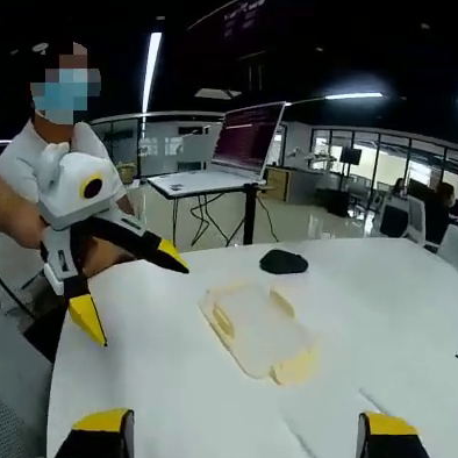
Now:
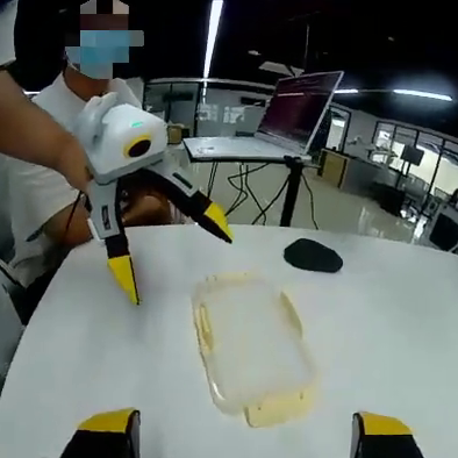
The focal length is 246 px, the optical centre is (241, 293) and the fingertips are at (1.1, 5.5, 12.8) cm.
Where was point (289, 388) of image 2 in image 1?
[297, 353]
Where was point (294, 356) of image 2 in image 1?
[294, 331]
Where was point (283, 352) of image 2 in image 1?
[285, 331]
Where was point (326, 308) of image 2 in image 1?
[307, 297]
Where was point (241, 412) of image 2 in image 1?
[267, 375]
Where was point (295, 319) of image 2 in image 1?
[288, 306]
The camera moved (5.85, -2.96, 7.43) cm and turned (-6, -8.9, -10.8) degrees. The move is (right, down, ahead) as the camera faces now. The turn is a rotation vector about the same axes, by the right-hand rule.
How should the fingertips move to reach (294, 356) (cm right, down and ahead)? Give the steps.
In image 1: (294, 331)
Lens distortion: small
With the camera's turn undone = (294, 331) rotated by (6, 8.9, 10.8) degrees = (328, 319)
Disparity in y = 319 − 356 = -37 px
Pixels from centre = 319 − 293 = 26 px
Depth = (focal length × move down − pixels from centre × move ahead) ÷ disparity = (246 × (-2.96) − 26 × 7.43) ÷ (-37) = (-728.16 − 193.18) ÷ (-37) = -921.34 ÷ (-37) = 24.9 cm
Right of the camera ≈ 5.6 cm
Down from the camera ≈ 6.6 cm
From the fingertips = (right, down, depth) − fingertips = (5.6, 6.6, 24.9) − (1.1, 5.5, 12.8) = (4.5, 1.1, 12.1) cm
Would closing now pinch that exact spot? no
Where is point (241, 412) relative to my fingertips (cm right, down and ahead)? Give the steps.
In image 1: (267, 375)
Lens distortion: too large to triangulate
Depth by eye ≈ 20.1 cm
Right of the camera ≈ 0.0 cm
Down from the camera ≈ 10.6 cm
From the fingertips = (right, down, depth) − fingertips = (0.0, 10.6, 20.1) − (1.1, 5.5, 12.8) = (-1.1, 5.1, 7.3) cm
Would closing now pinch that exact spot? no
